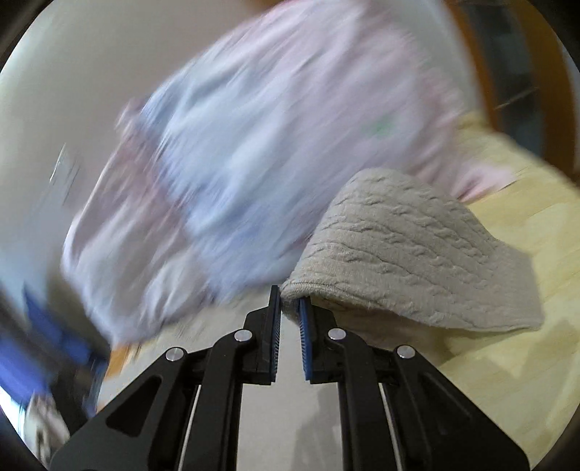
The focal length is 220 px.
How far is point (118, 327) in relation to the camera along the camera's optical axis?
17.27 inches

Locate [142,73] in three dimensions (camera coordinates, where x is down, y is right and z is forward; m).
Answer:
(-0.311, -0.281, 0.272)

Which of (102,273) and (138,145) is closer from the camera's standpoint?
(138,145)

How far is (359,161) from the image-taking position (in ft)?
0.71

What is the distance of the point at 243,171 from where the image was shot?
258mm

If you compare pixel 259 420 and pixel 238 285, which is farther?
pixel 238 285

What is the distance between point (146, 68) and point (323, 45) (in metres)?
0.33

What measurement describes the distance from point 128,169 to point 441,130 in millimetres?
472

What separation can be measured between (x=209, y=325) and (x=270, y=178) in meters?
0.26

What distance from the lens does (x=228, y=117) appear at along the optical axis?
0.25 metres

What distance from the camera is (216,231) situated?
0.31m

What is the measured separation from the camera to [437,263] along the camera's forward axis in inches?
3.93

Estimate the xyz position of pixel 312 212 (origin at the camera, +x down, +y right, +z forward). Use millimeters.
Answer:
(-26, 26, 251)

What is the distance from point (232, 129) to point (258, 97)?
51 mm

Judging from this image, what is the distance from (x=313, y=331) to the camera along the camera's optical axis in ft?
0.26

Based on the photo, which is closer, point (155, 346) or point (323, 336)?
point (323, 336)

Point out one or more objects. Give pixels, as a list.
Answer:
- raised sleeve (410, 254)

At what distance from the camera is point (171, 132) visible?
11.82 inches
